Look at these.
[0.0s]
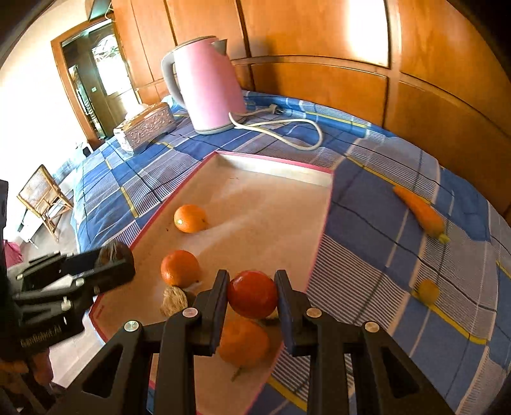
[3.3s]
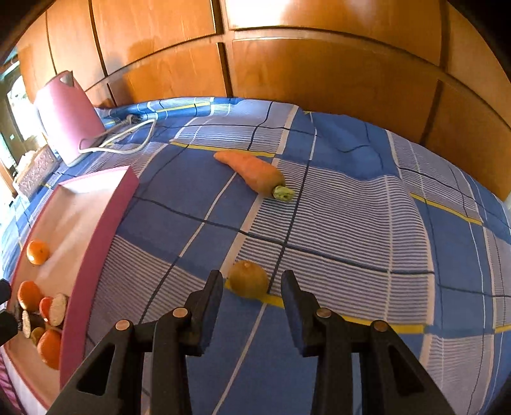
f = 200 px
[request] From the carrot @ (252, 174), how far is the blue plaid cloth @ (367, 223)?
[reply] 11.8 centimetres.
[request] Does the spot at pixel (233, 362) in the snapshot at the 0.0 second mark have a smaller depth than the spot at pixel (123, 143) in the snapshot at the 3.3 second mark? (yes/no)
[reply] Yes.
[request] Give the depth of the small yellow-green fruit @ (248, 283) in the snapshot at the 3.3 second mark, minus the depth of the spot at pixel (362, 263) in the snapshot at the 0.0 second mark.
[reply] -5.8 centimetres.
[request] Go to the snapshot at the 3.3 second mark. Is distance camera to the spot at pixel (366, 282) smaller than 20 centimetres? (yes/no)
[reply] Yes.
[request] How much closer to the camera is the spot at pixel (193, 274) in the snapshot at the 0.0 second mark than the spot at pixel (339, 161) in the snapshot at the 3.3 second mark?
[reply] 3.2 centimetres.
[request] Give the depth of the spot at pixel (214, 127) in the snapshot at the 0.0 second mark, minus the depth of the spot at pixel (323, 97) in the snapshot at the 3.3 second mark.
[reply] 14.0 centimetres.
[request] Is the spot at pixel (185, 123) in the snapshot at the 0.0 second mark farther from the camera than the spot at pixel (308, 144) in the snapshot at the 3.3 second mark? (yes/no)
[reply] Yes.
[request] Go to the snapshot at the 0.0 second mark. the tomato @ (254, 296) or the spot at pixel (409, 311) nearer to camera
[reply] The tomato @ (254, 296).
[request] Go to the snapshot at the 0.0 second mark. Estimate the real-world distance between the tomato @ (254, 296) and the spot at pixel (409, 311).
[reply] 17.2 centimetres.
